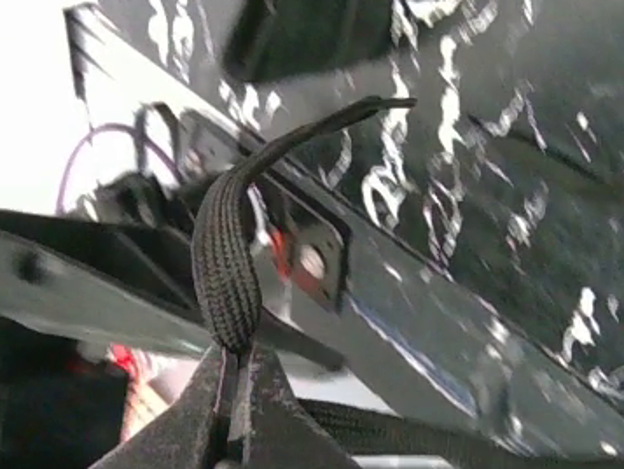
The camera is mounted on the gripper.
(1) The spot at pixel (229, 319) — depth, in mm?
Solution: 138 millimetres
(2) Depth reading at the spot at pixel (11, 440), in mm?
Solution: 205 millimetres
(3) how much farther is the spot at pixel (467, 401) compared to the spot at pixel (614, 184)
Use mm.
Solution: 121 millimetres
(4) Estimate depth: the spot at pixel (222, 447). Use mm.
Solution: 96 millimetres
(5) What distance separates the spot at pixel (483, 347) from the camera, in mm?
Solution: 401 millimetres
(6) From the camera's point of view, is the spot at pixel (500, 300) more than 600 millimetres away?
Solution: no
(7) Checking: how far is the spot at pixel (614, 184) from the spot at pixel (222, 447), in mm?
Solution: 250 millimetres
